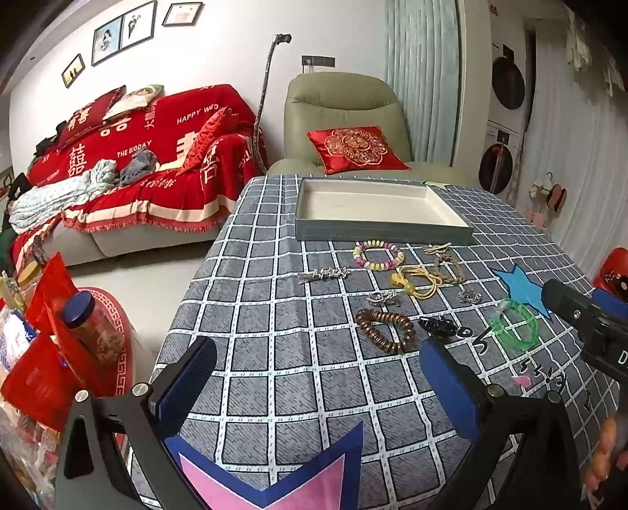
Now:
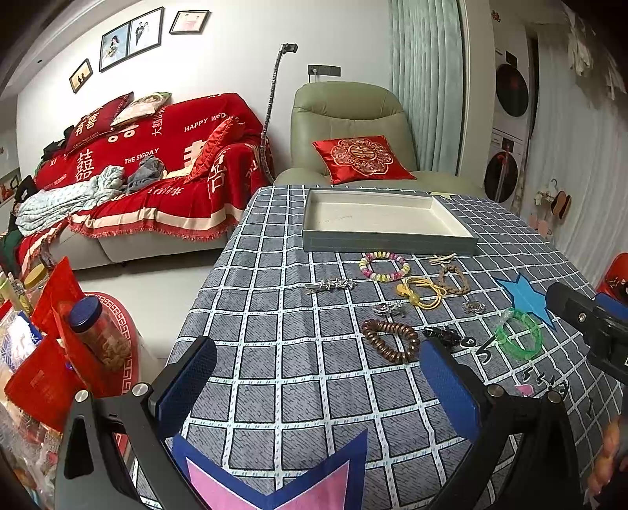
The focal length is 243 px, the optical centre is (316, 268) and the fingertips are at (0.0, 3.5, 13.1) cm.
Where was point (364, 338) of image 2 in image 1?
[358, 328]
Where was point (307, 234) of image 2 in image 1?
[300, 223]
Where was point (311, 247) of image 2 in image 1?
[304, 236]
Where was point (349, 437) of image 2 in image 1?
[344, 430]
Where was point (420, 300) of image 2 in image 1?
[415, 289]
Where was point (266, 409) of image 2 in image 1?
[259, 402]
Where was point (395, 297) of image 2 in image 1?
[389, 287]
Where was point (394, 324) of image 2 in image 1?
[388, 313]
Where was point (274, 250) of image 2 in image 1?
[266, 240]
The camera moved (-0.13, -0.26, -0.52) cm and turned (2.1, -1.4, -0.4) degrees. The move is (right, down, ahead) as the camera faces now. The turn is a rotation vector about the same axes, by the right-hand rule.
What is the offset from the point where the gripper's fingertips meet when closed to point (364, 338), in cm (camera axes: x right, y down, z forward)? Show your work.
In image 1: (358, 328)
Lens distortion: small
With the camera's turn undone = (358, 328) rotated by (-2.1, 1.4, 0.4) degrees = (364, 338)
Parallax in x = 364 - 364 = 0 px, too small to triangulate
Depth by eye ~ 22.8 cm
Right of the camera ~ 4.7 cm
Down from the camera ~ 6.9 cm
Offset = (right, down, depth) - fingertips = (4.7, 6.9, 22.8) - (0.0, 3.5, 13.1) = (4.7, 3.4, 9.7) cm
Would closing now pinch that exact spot? no
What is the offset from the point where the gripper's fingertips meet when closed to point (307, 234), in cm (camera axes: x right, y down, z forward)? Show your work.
In image 1: (300, 223)
Lens distortion: small
With the camera's turn undone = (300, 223) rotated by (-2.1, 1.4, 0.4) degrees = (306, 232)
Parallax in y = 232 - 234 = -2 px, too small to triangulate
Depth by eye ~ 34.0 cm
Right of the camera = (x - centre x) * depth / focal length = (307 - 316) * 34.0 / 243 = -1.3 cm
Down from the camera = (y - centre y) * depth / focal length = (234 - 268) * 34.0 / 243 = -4.8 cm
Offset = (right, down, depth) - fingertips = (-1.3, -4.8, 34.0) - (0.0, 3.5, 13.1) = (-1.3, -8.3, 20.9) cm
Would closing now pinch that exact spot? no
